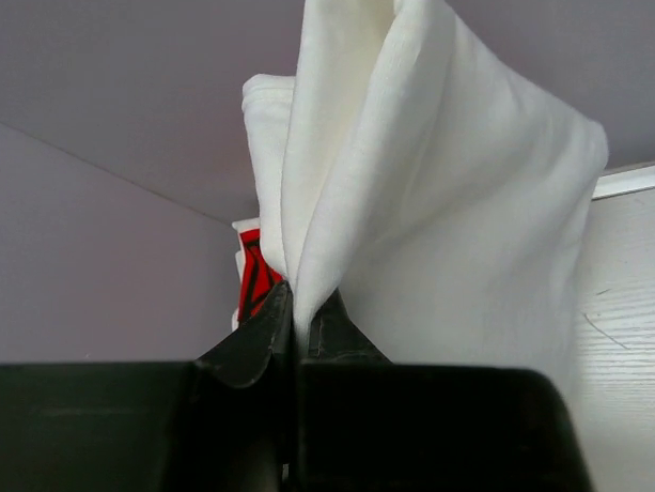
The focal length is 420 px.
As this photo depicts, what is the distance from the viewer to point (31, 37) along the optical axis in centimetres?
23.6

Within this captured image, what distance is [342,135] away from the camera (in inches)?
5.90

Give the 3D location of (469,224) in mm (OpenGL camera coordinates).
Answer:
(69, 11, -204)

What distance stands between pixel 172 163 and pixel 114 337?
6.49 inches

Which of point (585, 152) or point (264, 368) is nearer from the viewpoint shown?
point (264, 368)

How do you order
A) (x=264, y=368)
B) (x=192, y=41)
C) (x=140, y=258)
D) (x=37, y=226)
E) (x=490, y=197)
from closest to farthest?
(x=264, y=368), (x=490, y=197), (x=192, y=41), (x=37, y=226), (x=140, y=258)

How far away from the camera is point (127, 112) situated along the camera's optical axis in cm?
30.4

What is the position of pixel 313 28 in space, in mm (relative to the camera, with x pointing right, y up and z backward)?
(-5, 71, -136)

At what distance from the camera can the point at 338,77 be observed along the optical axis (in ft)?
0.470

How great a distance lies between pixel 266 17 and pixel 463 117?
12.3cm

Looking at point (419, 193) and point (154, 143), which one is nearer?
point (419, 193)

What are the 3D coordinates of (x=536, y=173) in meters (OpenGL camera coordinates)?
(0.112, 0.039, -0.224)

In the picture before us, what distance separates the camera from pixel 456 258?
20.1 centimetres

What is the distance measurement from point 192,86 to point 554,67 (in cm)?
23.2

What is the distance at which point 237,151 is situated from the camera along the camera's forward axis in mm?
356

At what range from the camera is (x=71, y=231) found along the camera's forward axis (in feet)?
1.165

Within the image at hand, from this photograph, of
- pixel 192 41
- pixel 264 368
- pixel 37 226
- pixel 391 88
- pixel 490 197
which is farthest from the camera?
pixel 37 226

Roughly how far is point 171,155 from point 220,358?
1.047 feet

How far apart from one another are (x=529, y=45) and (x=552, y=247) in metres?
0.120

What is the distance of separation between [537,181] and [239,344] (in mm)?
199

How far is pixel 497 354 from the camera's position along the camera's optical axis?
0.234m

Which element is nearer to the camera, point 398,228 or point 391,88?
point 391,88

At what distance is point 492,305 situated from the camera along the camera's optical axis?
0.733 feet
